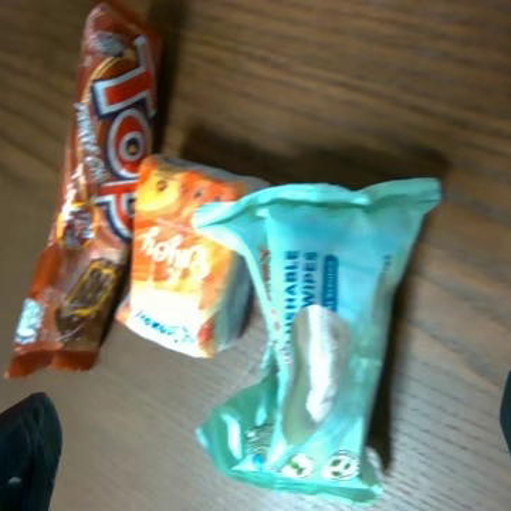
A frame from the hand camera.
Image up/down needed from the gripper's centerline for the green wipes pack ... up
the packet at pixel (183, 305) separation from fingertips ... 9 cm
the green wipes pack horizontal offset from tool tip ... 2 cm to the right
